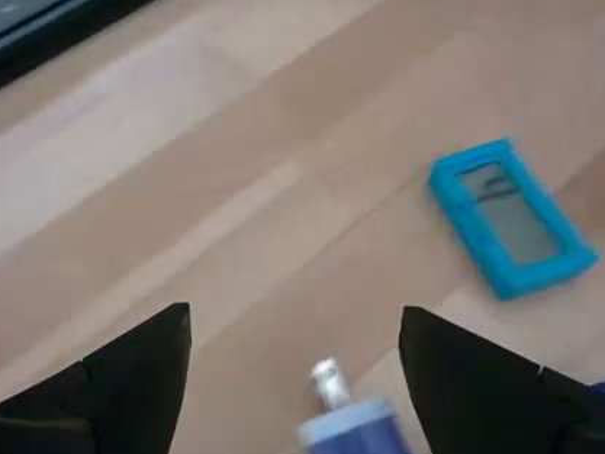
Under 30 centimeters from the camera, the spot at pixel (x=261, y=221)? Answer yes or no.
yes
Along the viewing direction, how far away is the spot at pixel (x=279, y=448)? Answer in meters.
Looks like 0.161 meters.
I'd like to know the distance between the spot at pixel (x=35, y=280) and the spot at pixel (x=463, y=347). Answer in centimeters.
The distance is about 17.6 centimeters.
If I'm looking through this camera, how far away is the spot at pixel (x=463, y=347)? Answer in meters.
It's roughly 0.084 meters from the lens.
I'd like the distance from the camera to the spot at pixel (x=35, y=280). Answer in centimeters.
The camera is 18.9 centimeters from the spot at pixel (x=35, y=280).
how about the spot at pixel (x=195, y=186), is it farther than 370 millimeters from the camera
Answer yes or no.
no
